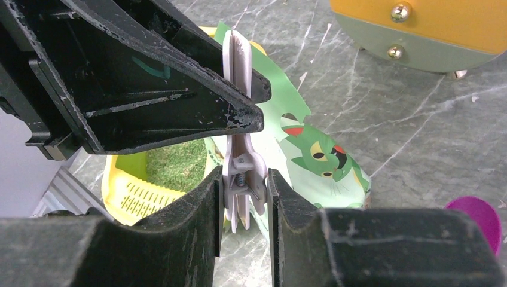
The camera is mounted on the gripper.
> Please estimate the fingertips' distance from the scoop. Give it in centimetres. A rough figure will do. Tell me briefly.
roughly 28 cm
